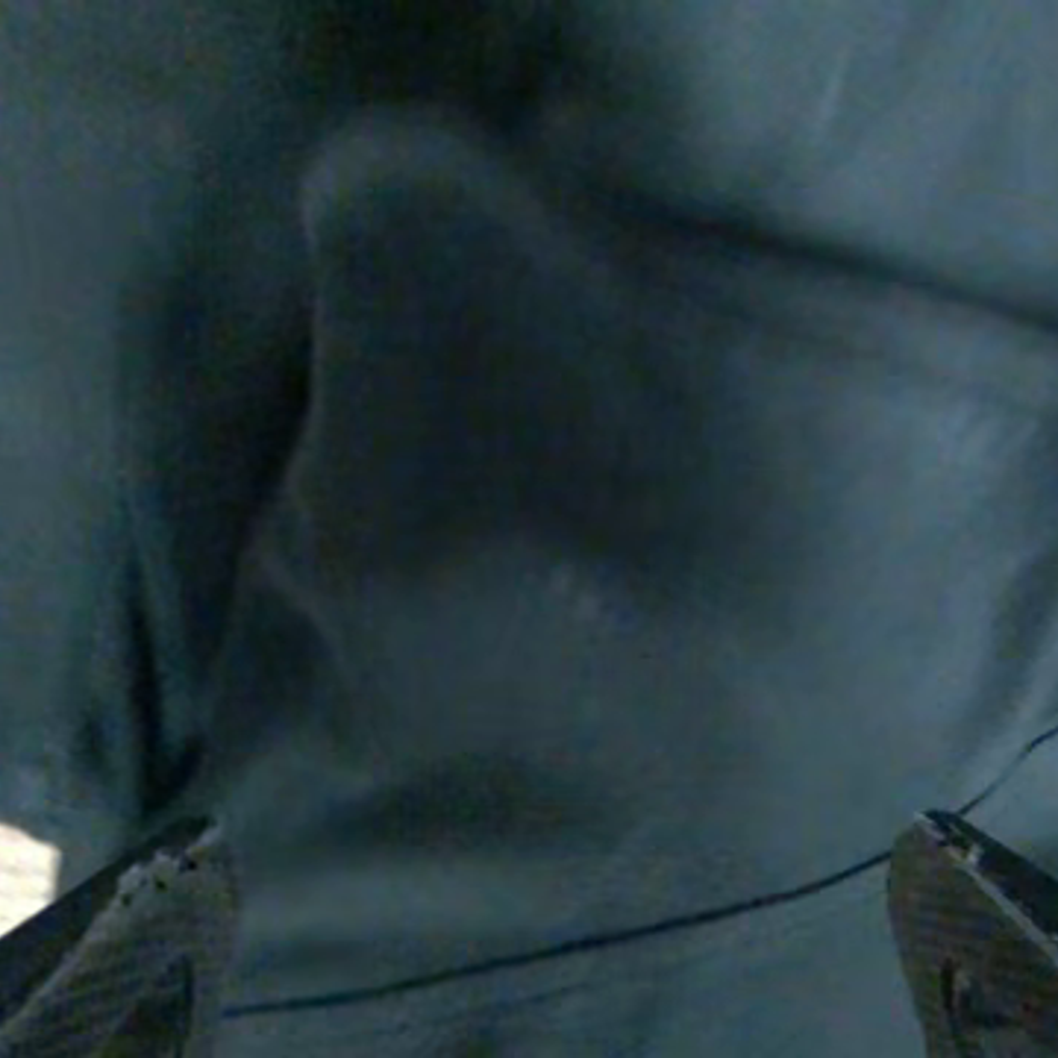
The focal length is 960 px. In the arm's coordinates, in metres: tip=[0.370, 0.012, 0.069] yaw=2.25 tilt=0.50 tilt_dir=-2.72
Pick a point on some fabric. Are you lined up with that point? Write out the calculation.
Fabric: at (556, 451)
Going straight down, the gripper lands at: (502, 726)
Offset right in the image ≈ 0.010 m
Offset up in the image ≈ 0.050 m
Image right, in the arm's axes = (cos(yaw), sin(yaw)) = (cos(2.25), sin(2.25)) = (-0.628, 0.778)
Image up, in the arm's axes = (-sin(yaw), cos(yaw)) = (-0.778, -0.628)
Move = offset right × image right + offset up × image up = 0.010 × (-0.628, 0.778) + 0.050 × (-0.778, -0.628) = (-0.045, -0.024) m
Goal = tip + move = (0.370, 0.012) + (-0.045, -0.024) = (0.325, -0.012) m
Length of the move = √((-0.045)² + (-0.024)²) = 0.051 m
Lined up (within 0.02 m)? 0.051 ≥ 0.02, so no
